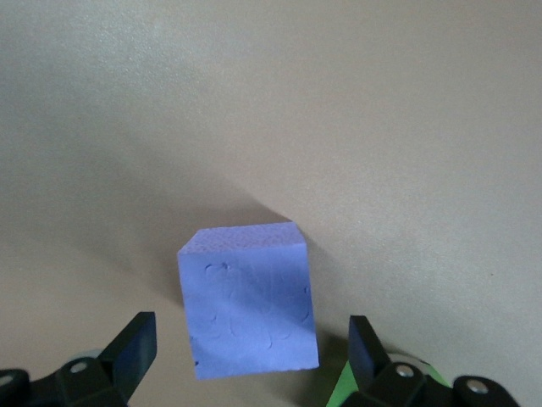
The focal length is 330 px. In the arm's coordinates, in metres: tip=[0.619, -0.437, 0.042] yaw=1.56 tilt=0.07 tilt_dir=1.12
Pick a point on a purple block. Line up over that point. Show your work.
Purple block: at (252, 299)
Where the gripper would land: (253, 331)
Error right in the picture ~ 0.000 m
Error up in the picture ~ 0.023 m
Picture right, in the arm's axes = (cos(yaw), sin(yaw)) = (cos(1.56), sin(1.56)) = (0.011, 1.000)
Picture up, in the arm's axes = (-sin(yaw), cos(yaw)) = (-1.000, 0.011)
Move = error right * picture right + error up * picture up = 0.000 * (0.011, 1.000) + 0.023 * (-1.000, 0.011) = (-0.023, 0.000) m
New position = tip + move = (0.619, -0.437) + (-0.023, 0.000) = (0.596, -0.437) m
Length of the move = sqrt((-0.023)**2 + 0.000**2) = 0.023 m
Lined up before moving (within 0.02 m)? 0.023 >= 0.02, so no
